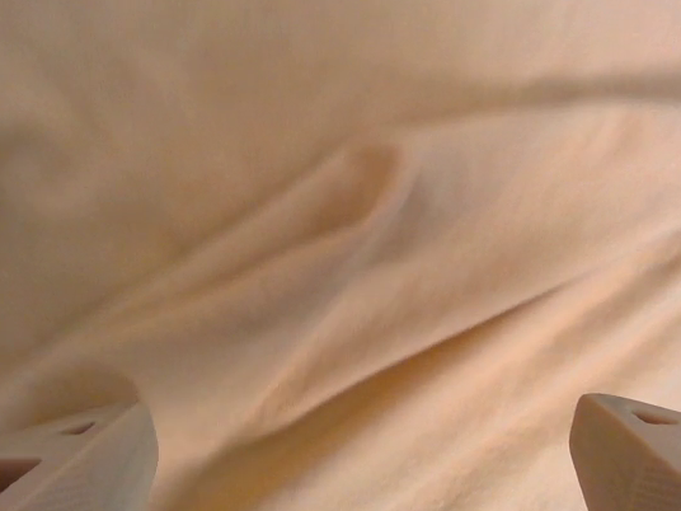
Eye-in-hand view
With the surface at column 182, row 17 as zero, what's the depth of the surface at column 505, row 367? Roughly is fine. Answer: 5 cm.
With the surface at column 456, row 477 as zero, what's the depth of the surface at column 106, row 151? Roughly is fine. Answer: -5 cm.
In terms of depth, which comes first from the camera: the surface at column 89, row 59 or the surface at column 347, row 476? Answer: The surface at column 89, row 59.
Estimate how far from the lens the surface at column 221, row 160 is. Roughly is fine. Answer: 11 cm.
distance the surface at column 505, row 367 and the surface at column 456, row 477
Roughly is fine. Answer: 4 cm.
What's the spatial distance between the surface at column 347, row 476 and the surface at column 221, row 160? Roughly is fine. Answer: 9 cm.
